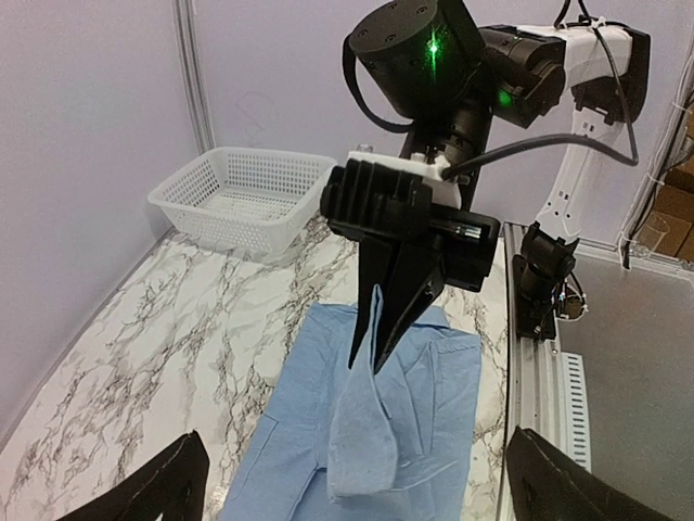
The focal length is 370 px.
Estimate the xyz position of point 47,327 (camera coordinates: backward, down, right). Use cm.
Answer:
(-47.3, 10.2, -52.9)

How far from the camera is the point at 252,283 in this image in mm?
627

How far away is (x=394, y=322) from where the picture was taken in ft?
0.66

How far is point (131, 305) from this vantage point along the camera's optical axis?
58.7cm

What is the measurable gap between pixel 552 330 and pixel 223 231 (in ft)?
1.98

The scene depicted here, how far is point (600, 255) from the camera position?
679mm

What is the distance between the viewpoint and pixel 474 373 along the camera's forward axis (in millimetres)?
474

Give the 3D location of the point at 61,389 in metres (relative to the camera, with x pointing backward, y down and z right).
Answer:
(-0.447, 0.199, -0.482)

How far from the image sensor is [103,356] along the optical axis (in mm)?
501

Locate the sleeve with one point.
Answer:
(363, 418)

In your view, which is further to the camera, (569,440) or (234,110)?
(234,110)

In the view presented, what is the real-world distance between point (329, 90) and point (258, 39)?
190 mm

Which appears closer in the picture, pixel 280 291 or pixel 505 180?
pixel 280 291

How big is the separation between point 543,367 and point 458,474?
8.61 inches

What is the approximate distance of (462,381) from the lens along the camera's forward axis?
46.6cm

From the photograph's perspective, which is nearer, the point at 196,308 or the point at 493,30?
the point at 493,30

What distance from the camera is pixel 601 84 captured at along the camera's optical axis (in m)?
0.33

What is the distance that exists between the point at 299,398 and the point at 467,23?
437 millimetres

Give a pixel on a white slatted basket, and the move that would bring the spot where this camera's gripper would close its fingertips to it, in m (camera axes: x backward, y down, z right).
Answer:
[244, 195], offset (-0.751, -0.226, -0.264)
